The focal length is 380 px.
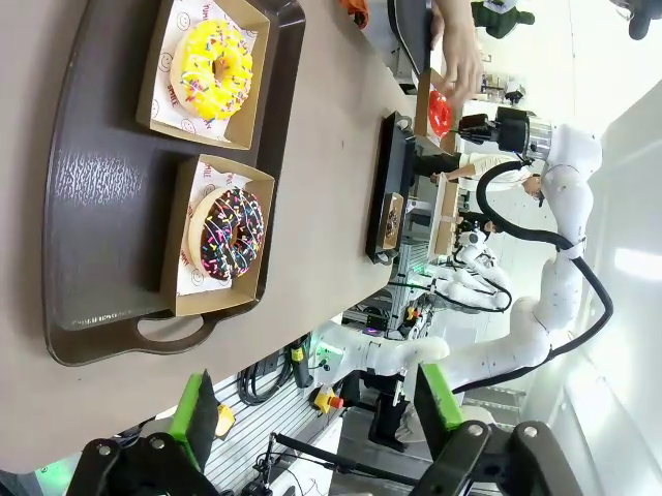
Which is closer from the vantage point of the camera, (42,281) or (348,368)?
(42,281)

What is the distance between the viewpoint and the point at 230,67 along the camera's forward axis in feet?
1.01

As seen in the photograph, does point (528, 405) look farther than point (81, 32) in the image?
Yes

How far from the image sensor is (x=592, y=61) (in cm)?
331.3

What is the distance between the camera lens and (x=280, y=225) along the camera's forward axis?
0.54 meters

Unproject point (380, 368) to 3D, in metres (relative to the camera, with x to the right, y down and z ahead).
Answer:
(0.167, 0.337, 1.079)

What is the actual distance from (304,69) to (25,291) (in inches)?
18.47

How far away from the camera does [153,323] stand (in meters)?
0.33

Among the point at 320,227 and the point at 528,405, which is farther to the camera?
the point at 528,405

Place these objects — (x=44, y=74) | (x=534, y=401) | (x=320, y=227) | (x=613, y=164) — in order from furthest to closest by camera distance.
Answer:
1. (x=534, y=401)
2. (x=613, y=164)
3. (x=320, y=227)
4. (x=44, y=74)

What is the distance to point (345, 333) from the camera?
114.0 centimetres

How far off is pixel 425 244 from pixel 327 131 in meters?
2.21

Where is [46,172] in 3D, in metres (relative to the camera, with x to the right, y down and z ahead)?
(-0.193, -0.058, 0.206)

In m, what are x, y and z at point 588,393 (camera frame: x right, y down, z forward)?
(2.556, 1.336, 2.832)

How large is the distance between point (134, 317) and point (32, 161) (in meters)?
0.17

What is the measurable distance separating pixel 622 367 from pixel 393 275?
7.348 ft

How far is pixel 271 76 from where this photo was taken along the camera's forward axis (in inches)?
16.82

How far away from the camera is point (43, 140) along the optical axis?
19.8cm

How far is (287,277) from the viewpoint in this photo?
583mm

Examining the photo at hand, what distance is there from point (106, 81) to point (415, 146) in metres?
1.02

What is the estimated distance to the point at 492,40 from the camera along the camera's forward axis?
13.045 feet

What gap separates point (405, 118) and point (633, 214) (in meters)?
3.25

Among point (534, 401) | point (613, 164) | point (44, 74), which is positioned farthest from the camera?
point (534, 401)
